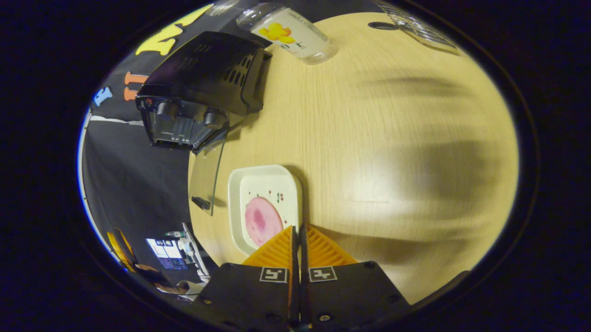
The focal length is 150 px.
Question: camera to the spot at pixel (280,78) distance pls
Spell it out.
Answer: nineteen centimetres

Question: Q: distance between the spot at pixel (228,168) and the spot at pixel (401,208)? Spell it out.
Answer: twenty-seven centimetres

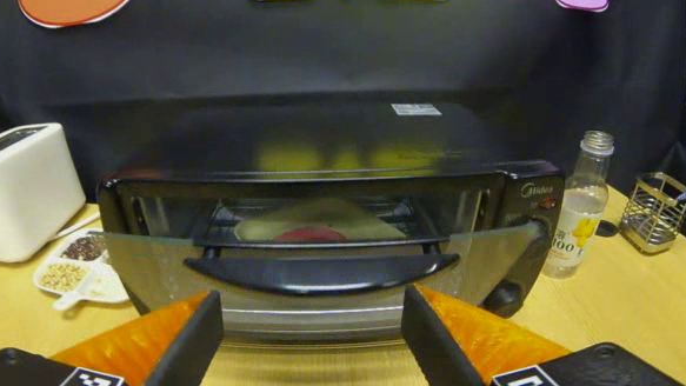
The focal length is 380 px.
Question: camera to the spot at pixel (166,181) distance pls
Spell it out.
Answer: twenty-one centimetres

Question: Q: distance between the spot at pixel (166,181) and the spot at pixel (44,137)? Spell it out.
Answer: thirty-five centimetres

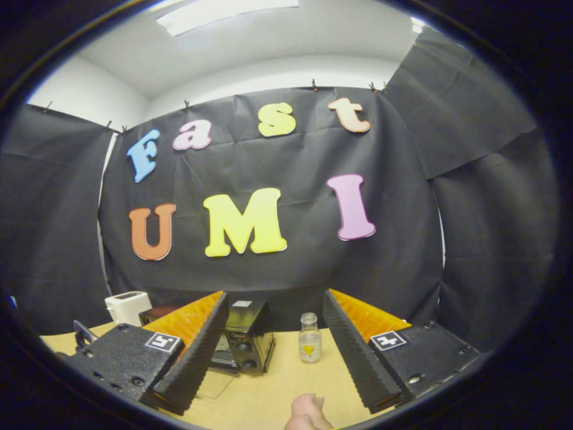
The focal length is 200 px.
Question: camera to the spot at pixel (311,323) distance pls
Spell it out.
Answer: forty centimetres

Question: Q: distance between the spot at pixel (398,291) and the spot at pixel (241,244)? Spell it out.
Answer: seventy-one centimetres

